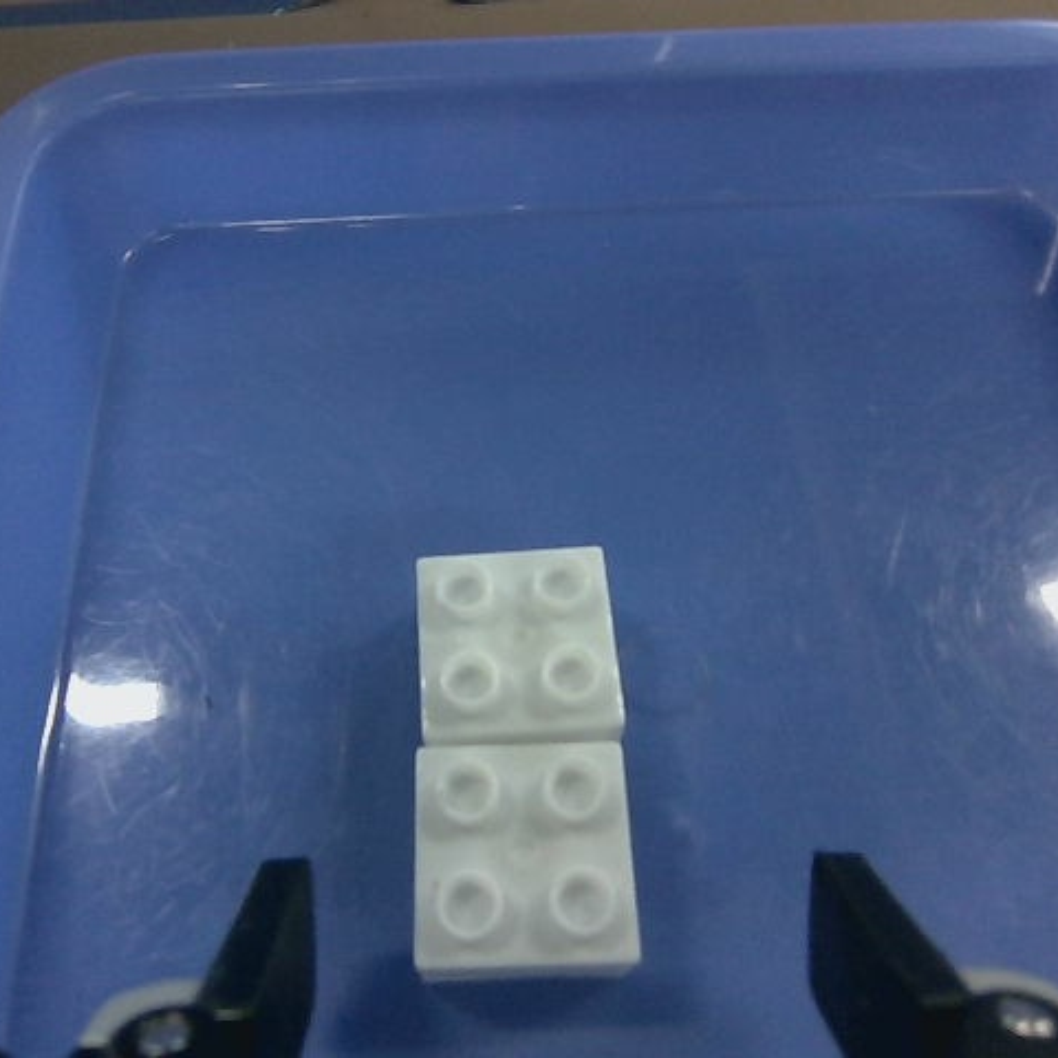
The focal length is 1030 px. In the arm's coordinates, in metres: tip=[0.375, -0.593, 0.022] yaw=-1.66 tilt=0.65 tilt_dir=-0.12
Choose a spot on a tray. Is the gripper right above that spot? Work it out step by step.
Tray: at (794, 318)
Spot straight below the gripper: (558, 898)
Error right in the image ~ 0.060 m
Error up in the image ~ 0.124 m
Image right, in the arm's axes = (cos(yaw), sin(yaw)) = (cos(-1.66), sin(-1.66)) = (-0.089, -0.996)
Image up, in the arm's axes = (-sin(yaw), cos(yaw)) = (0.996, -0.089)
Move = error right * image right + error up * image up = 0.060 * (-0.089, -0.996) + 0.124 * (0.996, -0.089) = (0.118, -0.071) m
Goal = tip + move = (0.375, -0.593) + (0.118, -0.071) = (0.493, -0.664) m
Distance to move = sqrt(0.118**2 + (-0.071)**2) = 0.138 m
Lined up (within 0.02 m)? 0.138 >= 0.02, so no
